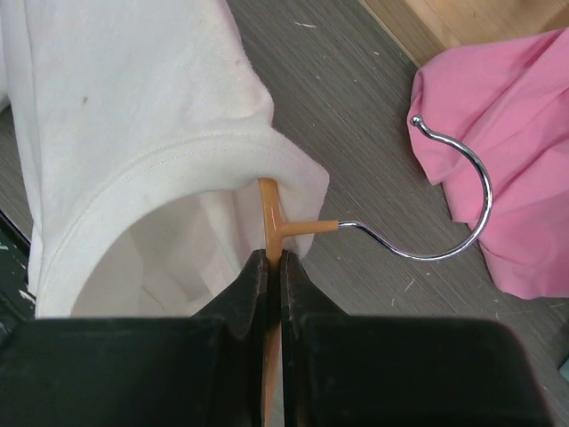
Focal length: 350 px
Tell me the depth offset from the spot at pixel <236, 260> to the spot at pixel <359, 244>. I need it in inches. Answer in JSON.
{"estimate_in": 9.0}

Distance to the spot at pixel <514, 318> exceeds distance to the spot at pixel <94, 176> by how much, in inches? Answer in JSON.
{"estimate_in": 9.5}

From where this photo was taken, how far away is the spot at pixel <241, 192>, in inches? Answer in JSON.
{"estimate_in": 5.8}

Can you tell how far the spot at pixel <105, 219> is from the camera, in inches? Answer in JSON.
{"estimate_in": 5.9}

